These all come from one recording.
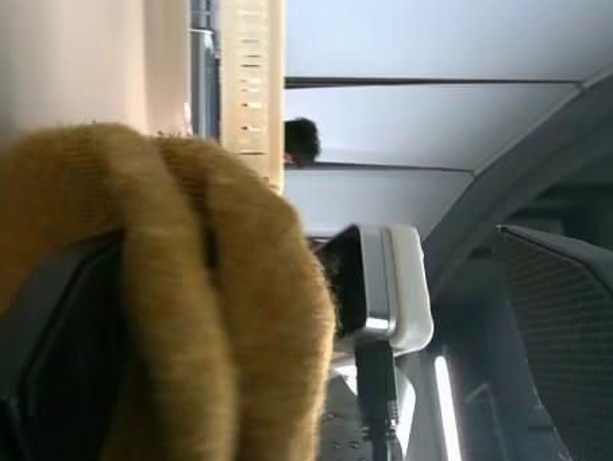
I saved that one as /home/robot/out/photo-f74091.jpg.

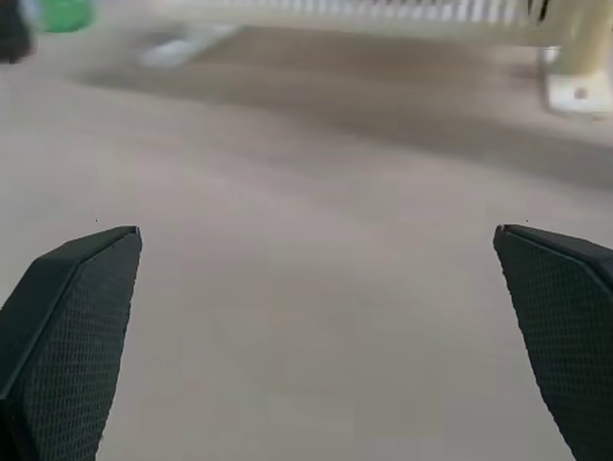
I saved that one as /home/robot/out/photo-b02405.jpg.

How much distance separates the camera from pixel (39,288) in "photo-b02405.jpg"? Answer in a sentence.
The distance between the lens and pixel (39,288) in "photo-b02405.jpg" is 2.7 inches.
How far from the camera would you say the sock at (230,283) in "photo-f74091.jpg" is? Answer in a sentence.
From the lens, the sock at (230,283) in "photo-f74091.jpg" is about 3.3 inches away.
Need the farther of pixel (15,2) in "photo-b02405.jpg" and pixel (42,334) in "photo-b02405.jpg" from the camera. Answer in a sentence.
Given pixel (15,2) in "photo-b02405.jpg" and pixel (42,334) in "photo-b02405.jpg", the farther one from the lens is pixel (15,2) in "photo-b02405.jpg".
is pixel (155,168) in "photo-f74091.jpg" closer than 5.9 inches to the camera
Yes
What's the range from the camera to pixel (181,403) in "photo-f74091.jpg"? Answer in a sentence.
As far as I can tell, pixel (181,403) in "photo-f74091.jpg" is 2.8 inches from the camera.
